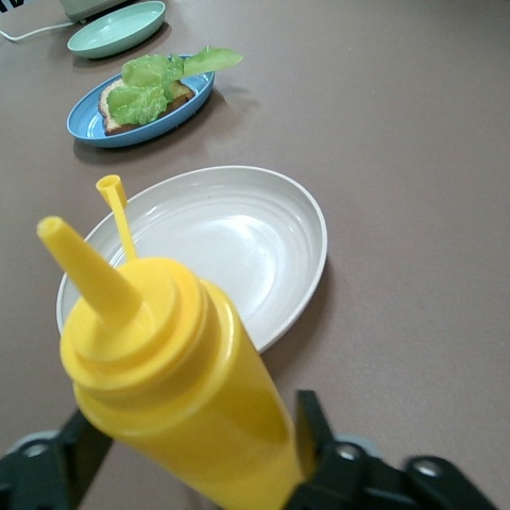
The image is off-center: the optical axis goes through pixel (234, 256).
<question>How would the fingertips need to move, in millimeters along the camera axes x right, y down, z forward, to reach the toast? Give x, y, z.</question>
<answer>[-132, -210, 316]</answer>
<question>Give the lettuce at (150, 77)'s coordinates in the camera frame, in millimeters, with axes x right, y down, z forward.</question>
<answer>[-103, -220, 501]</answer>
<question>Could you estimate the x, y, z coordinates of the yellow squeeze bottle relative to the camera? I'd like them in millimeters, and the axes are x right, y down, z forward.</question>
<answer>[-15, 23, 87]</answer>
